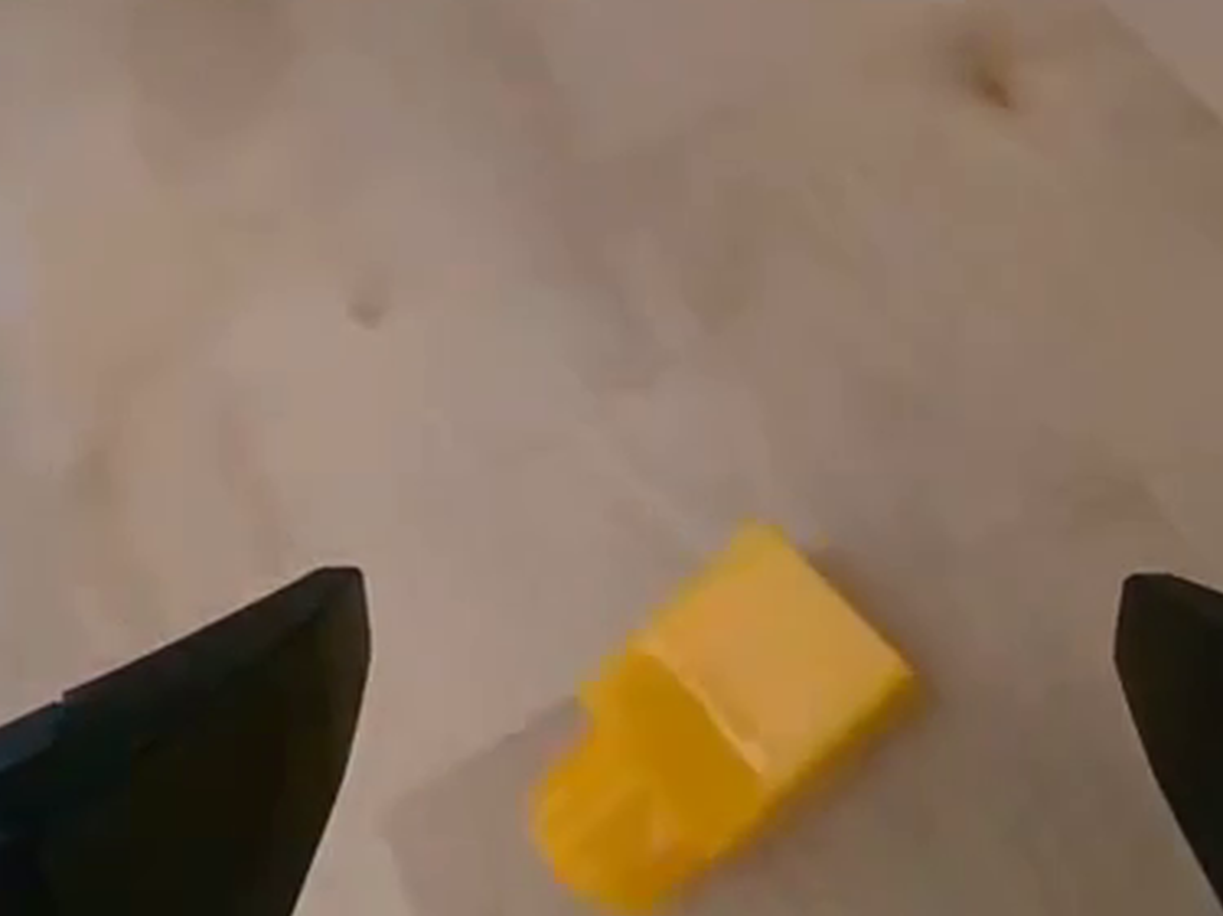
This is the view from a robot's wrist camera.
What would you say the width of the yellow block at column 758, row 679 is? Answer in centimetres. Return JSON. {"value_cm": 3.1}
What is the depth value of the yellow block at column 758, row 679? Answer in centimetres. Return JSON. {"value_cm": 14.8}
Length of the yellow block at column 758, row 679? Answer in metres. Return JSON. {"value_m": 0.057}
